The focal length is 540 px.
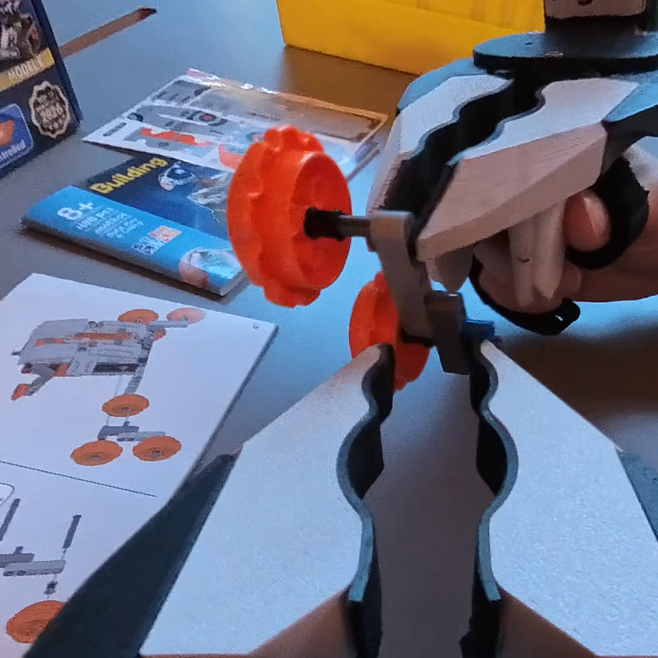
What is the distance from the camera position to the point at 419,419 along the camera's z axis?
0.227 m

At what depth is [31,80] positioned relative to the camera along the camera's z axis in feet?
1.240

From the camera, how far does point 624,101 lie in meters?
0.149

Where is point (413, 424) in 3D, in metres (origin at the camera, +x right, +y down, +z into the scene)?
(0.038, 0.042, 0.225)

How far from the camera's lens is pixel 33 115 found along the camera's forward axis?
384mm

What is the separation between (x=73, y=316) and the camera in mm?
281

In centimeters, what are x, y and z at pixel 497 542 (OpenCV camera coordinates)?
(2.4, 3.1, 7.1)

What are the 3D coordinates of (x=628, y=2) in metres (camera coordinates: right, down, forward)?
(0.115, -0.121, 0.202)

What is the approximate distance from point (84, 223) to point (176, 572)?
284 millimetres

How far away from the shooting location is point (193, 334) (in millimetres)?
269

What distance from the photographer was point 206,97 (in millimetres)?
458

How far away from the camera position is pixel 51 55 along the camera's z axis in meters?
0.389

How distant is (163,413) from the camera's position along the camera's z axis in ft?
0.774
